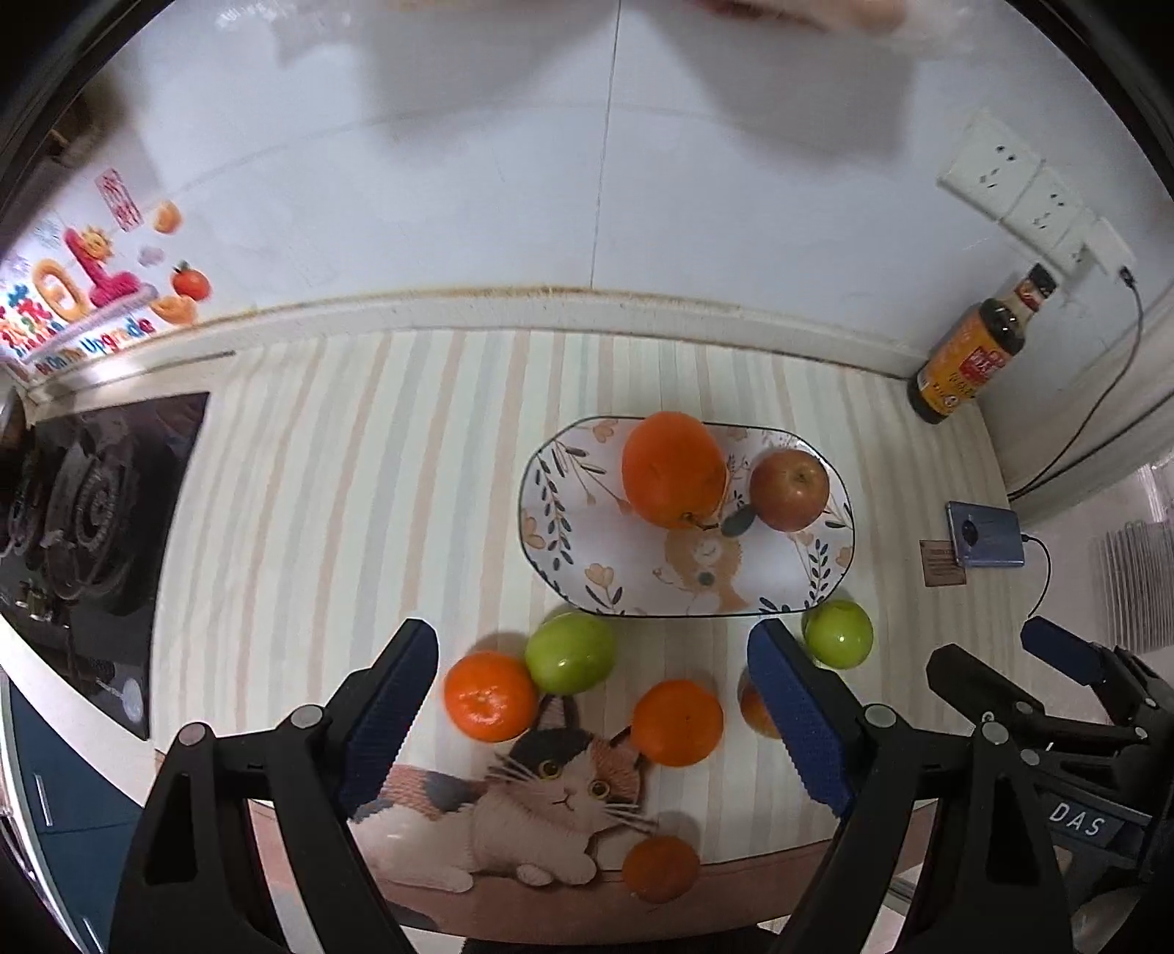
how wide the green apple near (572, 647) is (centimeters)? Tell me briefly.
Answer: In reality, the green apple near (572, 647) is 6 cm wide.
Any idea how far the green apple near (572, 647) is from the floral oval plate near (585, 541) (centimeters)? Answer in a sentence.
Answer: The floral oval plate near (585, 541) lies at a distance from the green apple near (572, 647) of about 9 cm.
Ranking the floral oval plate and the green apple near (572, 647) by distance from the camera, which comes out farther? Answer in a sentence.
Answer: Between the floral oval plate and the green apple near (572, 647), the object deeper in the scene is the floral oval plate.
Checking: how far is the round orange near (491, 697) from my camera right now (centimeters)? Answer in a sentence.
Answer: The camera sees the round orange near (491, 697) at a depth of 26 cm.
